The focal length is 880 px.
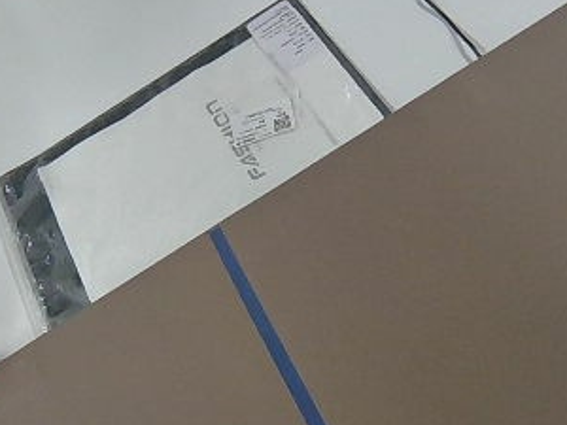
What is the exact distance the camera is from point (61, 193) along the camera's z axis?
862mm

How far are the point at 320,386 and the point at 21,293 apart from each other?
0.37 meters

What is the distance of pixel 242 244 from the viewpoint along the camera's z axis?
2.048ft

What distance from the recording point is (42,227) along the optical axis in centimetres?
84.5

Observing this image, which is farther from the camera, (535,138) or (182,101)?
(182,101)

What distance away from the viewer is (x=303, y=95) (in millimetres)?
820

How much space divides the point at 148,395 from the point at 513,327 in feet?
0.80

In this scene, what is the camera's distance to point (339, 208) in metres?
0.61

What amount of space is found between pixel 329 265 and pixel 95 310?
7.03 inches

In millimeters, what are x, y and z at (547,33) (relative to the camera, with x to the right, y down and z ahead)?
(188, -128, 630)

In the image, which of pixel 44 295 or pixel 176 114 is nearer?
pixel 44 295

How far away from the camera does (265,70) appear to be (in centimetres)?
85.4

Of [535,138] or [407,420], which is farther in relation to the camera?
[535,138]

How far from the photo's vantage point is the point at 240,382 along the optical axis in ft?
1.86

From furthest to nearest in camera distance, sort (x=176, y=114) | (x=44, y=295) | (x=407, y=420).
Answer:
1. (x=176, y=114)
2. (x=44, y=295)
3. (x=407, y=420)

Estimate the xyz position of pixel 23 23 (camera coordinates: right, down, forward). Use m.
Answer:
(-0.299, -0.217, 1.034)

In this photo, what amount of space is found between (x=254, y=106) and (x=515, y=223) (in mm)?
344

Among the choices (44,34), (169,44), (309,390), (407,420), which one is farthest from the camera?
(44,34)

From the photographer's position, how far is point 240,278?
609 millimetres

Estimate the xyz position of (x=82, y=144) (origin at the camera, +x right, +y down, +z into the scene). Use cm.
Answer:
(-20.0, -6.7, 88.7)

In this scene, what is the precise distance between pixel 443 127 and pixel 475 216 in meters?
0.08

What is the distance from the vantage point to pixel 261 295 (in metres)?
0.59

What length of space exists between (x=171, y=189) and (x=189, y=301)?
0.22 metres
